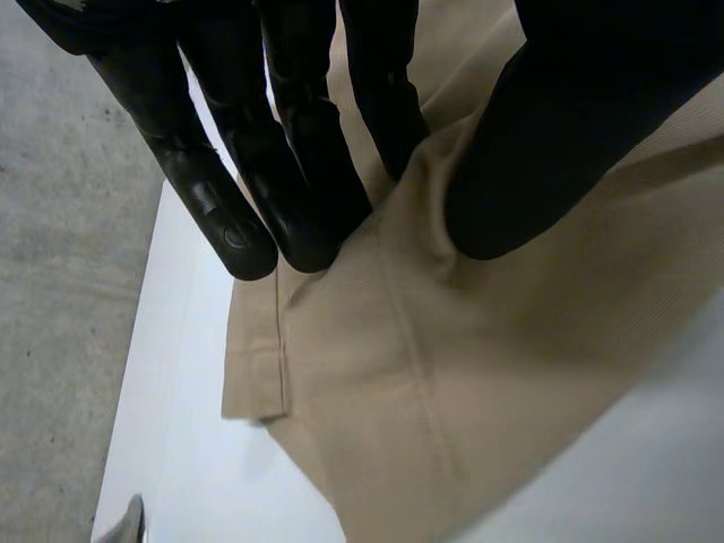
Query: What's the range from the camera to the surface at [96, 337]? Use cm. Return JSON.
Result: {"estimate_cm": 46}
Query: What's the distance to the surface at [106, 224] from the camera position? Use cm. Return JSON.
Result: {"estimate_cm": 50}
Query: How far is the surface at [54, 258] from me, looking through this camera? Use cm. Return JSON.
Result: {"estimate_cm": 45}
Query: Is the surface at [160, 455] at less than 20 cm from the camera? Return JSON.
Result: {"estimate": false}
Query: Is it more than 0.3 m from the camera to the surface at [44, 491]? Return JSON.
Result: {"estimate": true}
